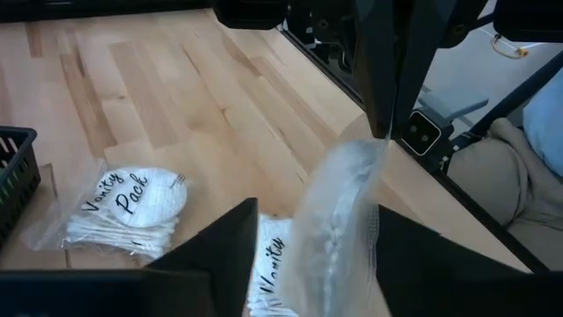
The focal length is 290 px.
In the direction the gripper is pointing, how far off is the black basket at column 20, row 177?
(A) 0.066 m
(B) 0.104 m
B
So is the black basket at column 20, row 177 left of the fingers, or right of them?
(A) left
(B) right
A
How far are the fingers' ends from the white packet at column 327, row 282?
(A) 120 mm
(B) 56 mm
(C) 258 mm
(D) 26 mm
D
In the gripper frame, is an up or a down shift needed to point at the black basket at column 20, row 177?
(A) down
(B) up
A
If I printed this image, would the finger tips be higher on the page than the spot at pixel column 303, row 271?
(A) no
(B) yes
B
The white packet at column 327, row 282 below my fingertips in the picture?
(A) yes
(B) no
A
